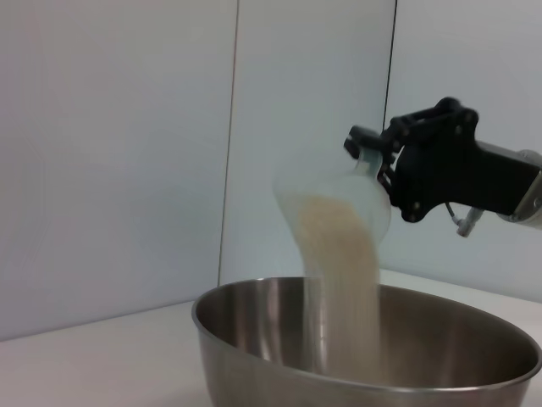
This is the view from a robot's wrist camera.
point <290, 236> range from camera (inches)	32
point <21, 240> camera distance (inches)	19
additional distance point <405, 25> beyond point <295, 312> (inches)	21
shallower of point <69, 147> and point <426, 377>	point <426, 377>
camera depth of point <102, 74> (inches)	21
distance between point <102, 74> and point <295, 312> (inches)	12
